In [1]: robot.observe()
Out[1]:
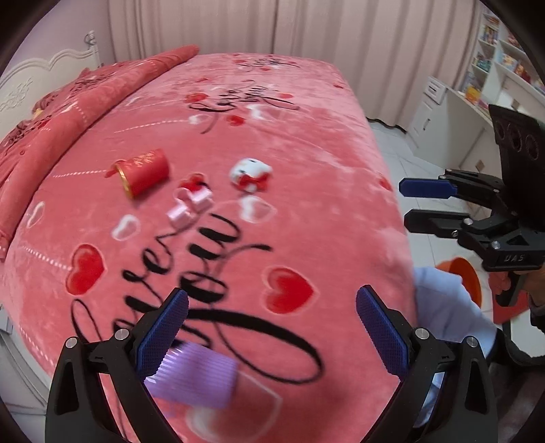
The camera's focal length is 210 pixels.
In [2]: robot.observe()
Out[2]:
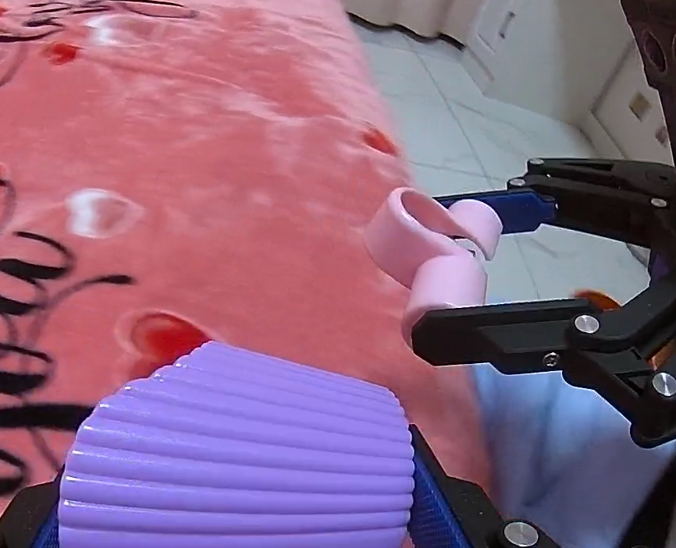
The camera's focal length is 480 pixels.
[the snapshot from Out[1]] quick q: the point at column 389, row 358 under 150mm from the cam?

Yes.

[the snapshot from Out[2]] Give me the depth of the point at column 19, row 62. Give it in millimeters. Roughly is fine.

Approx. 407mm.

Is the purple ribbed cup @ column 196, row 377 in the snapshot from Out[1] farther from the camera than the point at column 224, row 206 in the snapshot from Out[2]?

No.

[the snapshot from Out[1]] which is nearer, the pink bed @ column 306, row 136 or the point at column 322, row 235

The point at column 322, row 235.

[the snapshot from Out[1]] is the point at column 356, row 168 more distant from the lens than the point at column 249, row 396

Yes.

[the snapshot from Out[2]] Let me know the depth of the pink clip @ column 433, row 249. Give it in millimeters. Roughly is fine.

Approx. 151mm.

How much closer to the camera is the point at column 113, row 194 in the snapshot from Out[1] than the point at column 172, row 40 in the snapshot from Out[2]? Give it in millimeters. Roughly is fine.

178mm.

